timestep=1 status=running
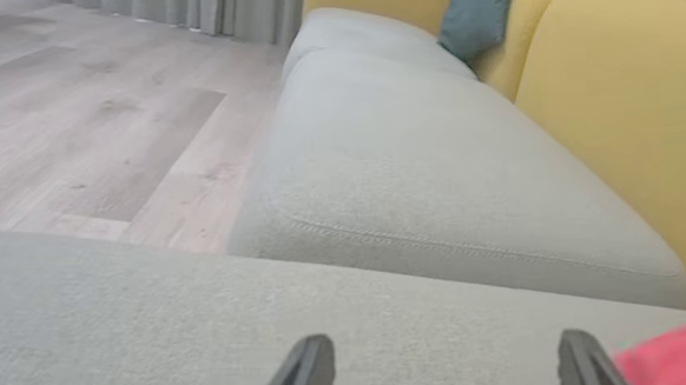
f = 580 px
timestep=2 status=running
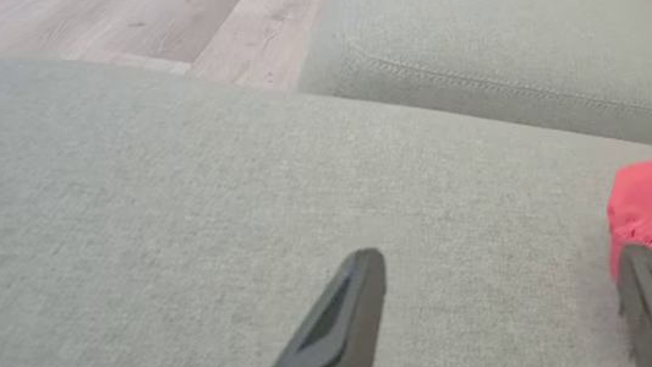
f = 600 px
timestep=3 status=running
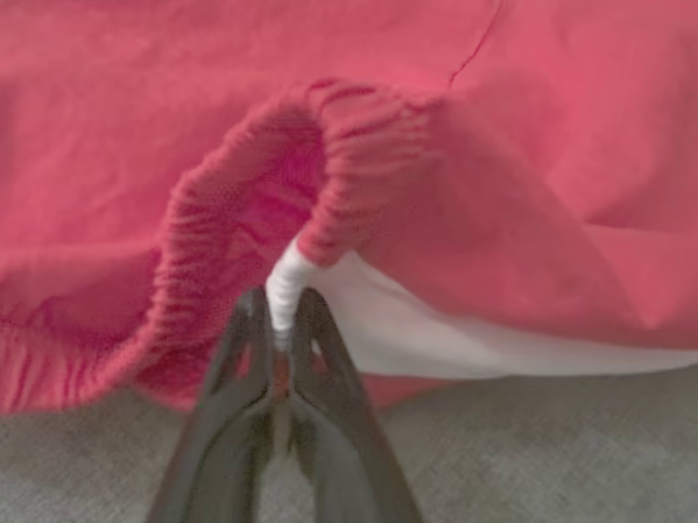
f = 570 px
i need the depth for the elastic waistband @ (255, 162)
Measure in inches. 3.9
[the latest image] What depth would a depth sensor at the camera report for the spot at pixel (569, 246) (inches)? 4.2
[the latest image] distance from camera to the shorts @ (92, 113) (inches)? 4.7
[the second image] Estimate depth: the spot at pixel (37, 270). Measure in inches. 10.0
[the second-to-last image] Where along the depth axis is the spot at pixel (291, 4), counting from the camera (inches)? 64.2
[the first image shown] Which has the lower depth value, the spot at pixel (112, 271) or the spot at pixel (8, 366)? spot at pixel (8, 366)
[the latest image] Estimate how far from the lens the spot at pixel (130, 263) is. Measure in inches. 4.2
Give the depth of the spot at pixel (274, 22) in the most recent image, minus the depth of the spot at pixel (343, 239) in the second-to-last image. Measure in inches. -3.9
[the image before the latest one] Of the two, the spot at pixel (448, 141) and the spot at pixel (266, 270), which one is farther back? spot at pixel (448, 141)
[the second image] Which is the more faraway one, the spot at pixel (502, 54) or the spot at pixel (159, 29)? spot at pixel (159, 29)
